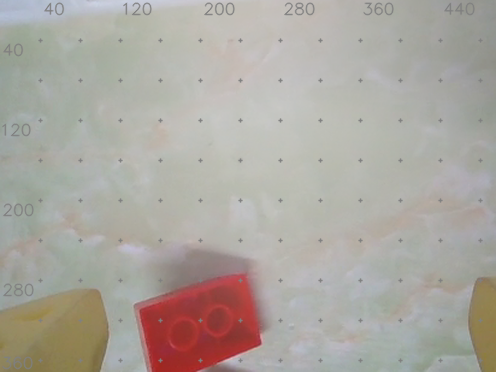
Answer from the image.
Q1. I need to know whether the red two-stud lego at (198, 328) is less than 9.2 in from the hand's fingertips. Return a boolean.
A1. true

